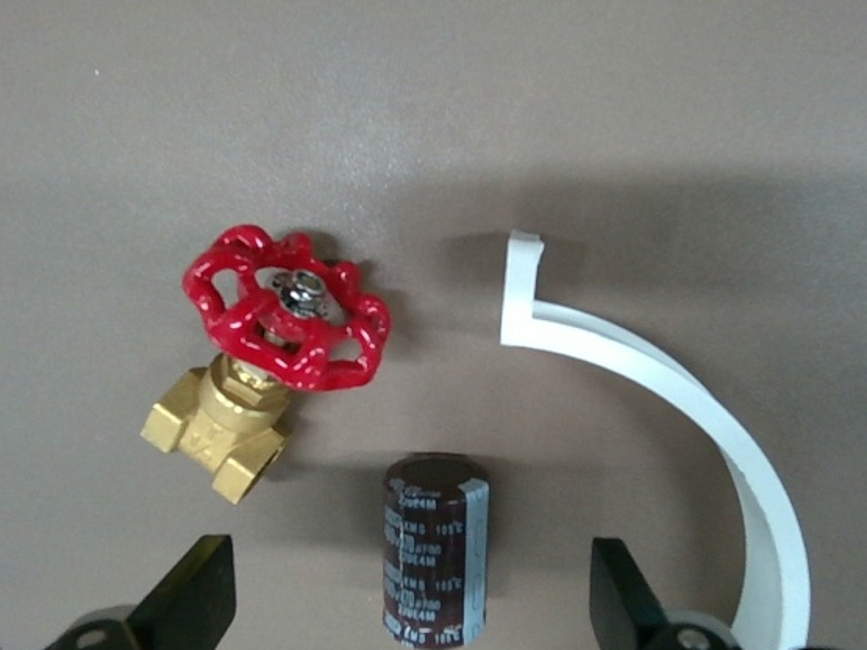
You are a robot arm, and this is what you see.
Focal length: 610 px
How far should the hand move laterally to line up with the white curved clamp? 10 cm to the right.
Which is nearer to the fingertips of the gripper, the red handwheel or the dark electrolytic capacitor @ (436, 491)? The dark electrolytic capacitor.
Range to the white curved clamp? 16 cm.
